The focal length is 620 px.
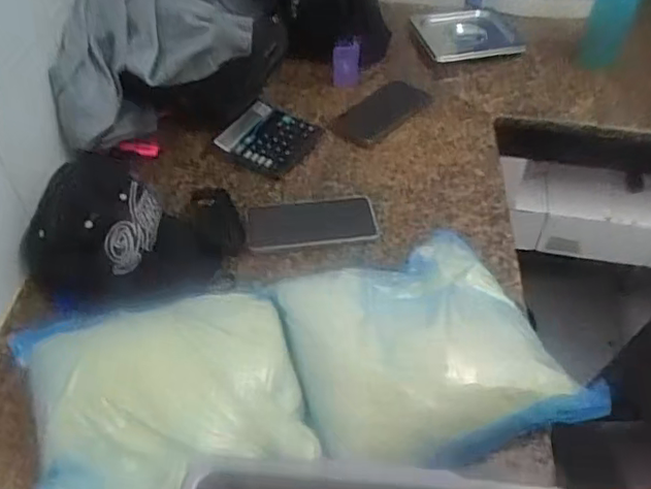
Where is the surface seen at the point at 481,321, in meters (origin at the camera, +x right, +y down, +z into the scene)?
(0.162, 0.080, 0.646)

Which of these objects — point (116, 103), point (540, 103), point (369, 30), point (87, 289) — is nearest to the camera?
point (87, 289)

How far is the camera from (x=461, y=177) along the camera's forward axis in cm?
87.7

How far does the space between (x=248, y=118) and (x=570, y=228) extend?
1.993ft

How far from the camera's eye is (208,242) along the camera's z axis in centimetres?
78.2

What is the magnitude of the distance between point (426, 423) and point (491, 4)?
2.885ft

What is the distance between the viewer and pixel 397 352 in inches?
23.70

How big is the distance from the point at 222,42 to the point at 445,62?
15.97 inches

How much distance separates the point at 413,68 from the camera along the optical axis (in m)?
1.04

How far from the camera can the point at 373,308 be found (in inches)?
25.39

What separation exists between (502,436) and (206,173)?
53.0cm

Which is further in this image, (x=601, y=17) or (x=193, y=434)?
(x=601, y=17)

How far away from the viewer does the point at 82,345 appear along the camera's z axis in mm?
595

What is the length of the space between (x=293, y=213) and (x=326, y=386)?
29.0 centimetres

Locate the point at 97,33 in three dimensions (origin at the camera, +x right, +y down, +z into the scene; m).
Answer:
(-0.305, -0.282, 0.829)

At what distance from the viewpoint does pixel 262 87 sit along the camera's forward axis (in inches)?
37.72

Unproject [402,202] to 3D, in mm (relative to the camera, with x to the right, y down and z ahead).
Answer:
(106, -57, 851)

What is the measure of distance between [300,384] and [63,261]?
33.0 cm

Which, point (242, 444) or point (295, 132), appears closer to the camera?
point (242, 444)

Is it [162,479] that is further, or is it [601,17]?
[601,17]

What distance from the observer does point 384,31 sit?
44.28 inches

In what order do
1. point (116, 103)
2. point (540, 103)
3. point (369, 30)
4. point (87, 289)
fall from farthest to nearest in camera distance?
point (369, 30) → point (540, 103) → point (116, 103) → point (87, 289)

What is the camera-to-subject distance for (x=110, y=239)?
0.72 meters
